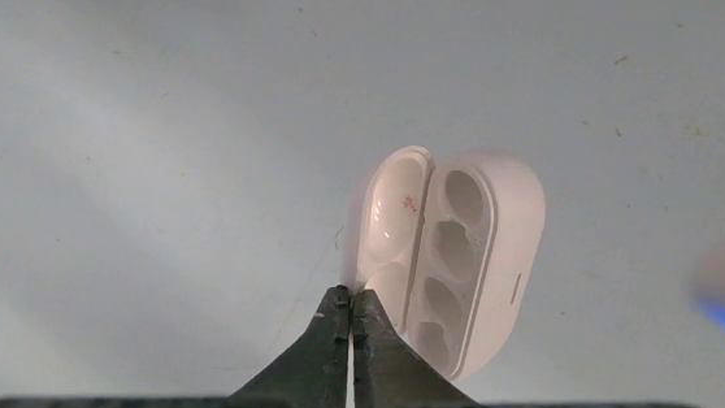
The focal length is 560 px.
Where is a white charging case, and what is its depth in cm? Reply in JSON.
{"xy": [446, 221], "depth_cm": 13.3}
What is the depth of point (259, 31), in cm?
33.1
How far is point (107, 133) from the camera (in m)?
0.373
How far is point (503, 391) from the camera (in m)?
0.361
